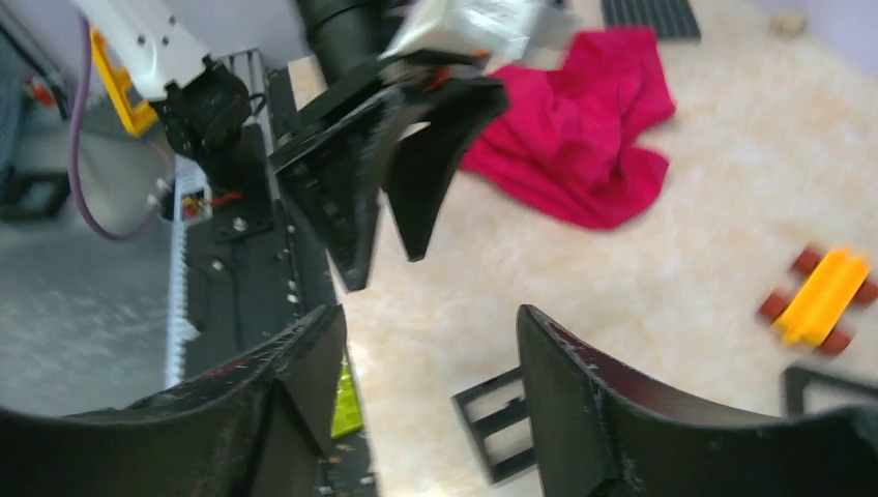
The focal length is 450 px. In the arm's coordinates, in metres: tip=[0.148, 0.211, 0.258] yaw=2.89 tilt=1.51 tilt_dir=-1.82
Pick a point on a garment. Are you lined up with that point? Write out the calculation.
Garment: at (556, 152)
Where the gripper would land if lowered vertically: (453, 470)
Offset right in the picture ≈ 0.111 m
Offset up in the picture ≈ 0.274 m
Picture right, in the arm's axes = (cos(yaw), sin(yaw)) = (cos(2.89), sin(2.89)) = (-0.969, 0.249)
Picture up, in the arm's axes = (-sin(yaw), cos(yaw)) = (-0.249, -0.969)
Move = offset right × picture right + offset up × picture up = 0.111 × (-0.969, 0.249) + 0.274 × (-0.249, -0.969) = (-0.176, -0.238) m
New position = tip + move = (0.148, 0.211) + (-0.176, -0.238) = (-0.028, -0.027) m
Distance to move = √((-0.176)² + (-0.238)²) = 0.296 m
Lined up (within 0.02 m)? 0.296 ≥ 0.02, so no
